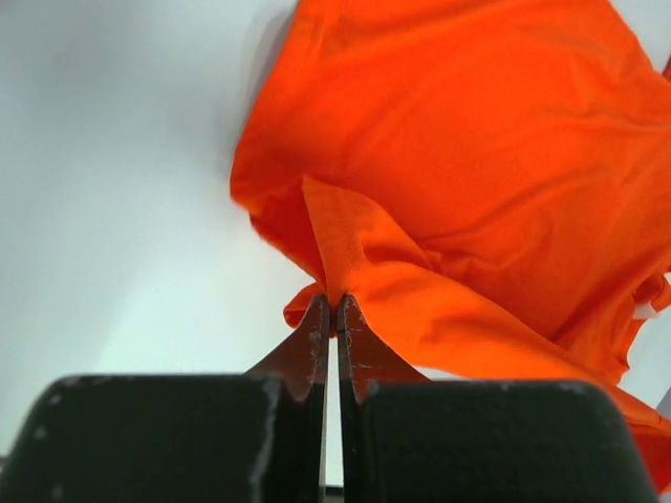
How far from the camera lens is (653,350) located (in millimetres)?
599

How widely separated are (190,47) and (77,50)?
5.2 centimetres

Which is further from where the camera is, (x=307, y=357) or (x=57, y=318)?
(x=57, y=318)

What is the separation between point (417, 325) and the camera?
0.270 metres

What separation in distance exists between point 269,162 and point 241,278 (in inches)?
3.01

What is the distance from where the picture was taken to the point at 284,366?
0.273 ft

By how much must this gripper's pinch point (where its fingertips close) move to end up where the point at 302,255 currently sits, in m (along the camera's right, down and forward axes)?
(-0.021, -0.018, 0.107)

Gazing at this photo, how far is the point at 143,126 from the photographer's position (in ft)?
0.701

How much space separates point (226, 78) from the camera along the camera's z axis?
0.224 meters

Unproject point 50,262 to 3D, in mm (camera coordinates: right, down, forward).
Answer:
(-153, 4, 215)

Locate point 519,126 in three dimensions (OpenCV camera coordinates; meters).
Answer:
(0.144, -0.103, 0.324)

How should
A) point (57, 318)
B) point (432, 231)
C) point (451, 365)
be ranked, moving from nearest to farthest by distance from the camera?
1. point (57, 318)
2. point (451, 365)
3. point (432, 231)

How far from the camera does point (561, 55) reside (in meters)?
0.316

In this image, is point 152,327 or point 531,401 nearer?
point 531,401

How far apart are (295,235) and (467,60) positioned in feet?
0.560

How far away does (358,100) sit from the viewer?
258 millimetres

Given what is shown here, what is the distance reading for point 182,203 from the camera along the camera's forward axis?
0.236 meters

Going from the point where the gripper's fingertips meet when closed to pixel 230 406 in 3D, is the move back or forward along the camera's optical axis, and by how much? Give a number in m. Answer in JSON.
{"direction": "back", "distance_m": 0.117}

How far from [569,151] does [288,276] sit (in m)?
0.272

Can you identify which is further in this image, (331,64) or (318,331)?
(331,64)

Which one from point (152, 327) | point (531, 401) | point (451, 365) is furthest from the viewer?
point (451, 365)

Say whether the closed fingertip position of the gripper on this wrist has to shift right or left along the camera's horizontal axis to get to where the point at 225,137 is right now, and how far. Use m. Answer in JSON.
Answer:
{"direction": "left", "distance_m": 0.063}

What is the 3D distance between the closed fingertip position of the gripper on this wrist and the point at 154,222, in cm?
13.7

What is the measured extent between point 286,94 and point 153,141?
7.9 centimetres

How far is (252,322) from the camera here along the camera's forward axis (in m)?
0.282

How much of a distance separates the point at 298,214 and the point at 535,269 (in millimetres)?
253

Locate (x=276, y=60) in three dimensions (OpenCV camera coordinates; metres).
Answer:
(-0.036, -0.111, 0.232)
